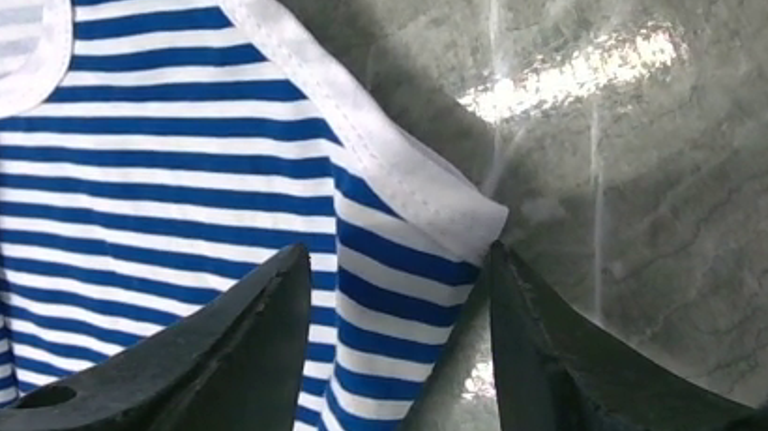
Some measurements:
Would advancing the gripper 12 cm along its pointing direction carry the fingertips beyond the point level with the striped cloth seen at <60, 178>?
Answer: Yep.
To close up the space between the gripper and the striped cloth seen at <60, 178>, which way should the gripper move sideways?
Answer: Left.
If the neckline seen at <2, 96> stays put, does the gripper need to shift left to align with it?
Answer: Yep.
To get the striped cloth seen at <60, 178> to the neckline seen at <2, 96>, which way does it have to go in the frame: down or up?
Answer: Up.
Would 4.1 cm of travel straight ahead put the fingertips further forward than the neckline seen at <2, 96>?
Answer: Nope.
